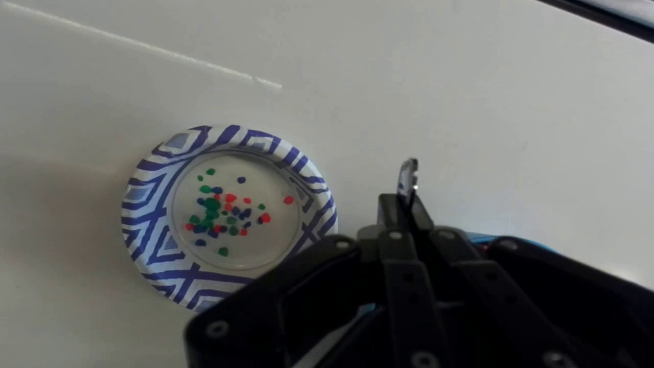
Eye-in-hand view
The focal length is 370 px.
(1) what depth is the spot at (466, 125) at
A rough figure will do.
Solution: 0.29 m
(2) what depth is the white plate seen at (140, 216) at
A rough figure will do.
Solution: 0.26 m
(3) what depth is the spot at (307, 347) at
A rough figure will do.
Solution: 0.11 m
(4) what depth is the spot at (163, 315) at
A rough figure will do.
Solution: 0.33 m
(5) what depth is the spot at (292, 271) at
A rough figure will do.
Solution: 0.11 m
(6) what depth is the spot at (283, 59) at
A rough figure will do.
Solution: 0.26 m
